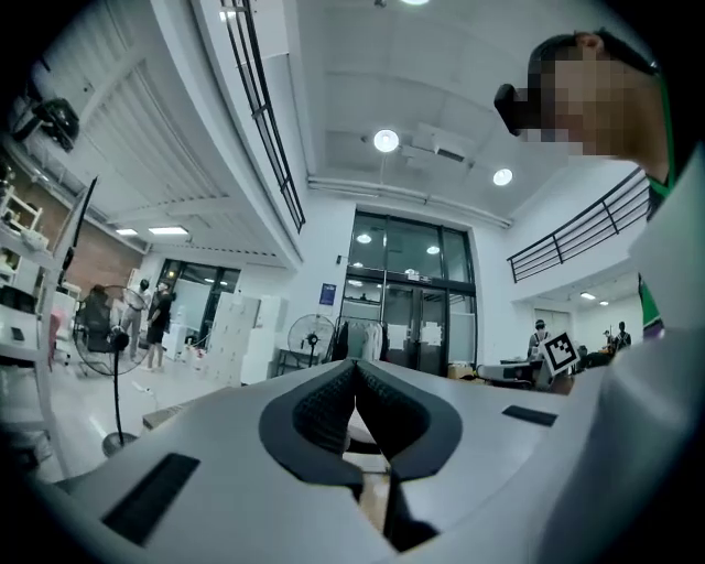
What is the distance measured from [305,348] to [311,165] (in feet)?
14.628

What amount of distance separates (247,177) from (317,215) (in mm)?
2910

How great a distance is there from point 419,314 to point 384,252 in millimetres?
1889

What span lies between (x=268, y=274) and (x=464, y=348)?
5479 millimetres

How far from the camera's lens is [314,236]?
13.444 feet

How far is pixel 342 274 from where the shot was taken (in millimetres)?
3845

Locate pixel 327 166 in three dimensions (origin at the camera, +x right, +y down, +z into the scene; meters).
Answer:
(-0.812, -3.642, 4.741)

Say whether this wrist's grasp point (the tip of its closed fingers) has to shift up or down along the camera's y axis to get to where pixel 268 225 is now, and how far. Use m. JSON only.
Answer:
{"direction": "up", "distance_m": 0.824}

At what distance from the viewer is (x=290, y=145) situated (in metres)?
2.759

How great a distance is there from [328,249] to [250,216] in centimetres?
226.4

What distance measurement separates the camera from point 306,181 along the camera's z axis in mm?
4131

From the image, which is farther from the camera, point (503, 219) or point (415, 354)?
point (503, 219)

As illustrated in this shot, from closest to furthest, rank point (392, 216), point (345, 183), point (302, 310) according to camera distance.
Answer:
point (302, 310) < point (345, 183) < point (392, 216)

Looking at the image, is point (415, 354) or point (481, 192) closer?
point (415, 354)

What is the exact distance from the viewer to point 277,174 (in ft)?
7.906

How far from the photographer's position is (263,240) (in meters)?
2.480

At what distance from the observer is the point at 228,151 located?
3.564 ft

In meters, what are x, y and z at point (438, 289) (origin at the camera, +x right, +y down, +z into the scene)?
(2.355, 0.260, 4.261)

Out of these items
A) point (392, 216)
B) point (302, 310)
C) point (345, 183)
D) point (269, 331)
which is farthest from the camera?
point (392, 216)

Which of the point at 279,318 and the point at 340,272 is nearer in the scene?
the point at 279,318

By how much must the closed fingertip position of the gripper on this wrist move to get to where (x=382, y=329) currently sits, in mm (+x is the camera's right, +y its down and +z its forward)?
(597, 967, 3155)

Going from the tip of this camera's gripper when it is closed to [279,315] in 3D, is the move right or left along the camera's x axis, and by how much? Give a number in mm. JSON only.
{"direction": "left", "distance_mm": 1482}

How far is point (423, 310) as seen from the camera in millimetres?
4069

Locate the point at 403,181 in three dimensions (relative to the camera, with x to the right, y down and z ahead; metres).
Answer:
(1.598, -3.109, 4.685)

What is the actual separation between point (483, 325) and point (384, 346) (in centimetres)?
303.2

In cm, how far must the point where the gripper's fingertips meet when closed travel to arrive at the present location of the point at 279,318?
346.1

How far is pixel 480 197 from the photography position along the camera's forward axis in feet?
15.060
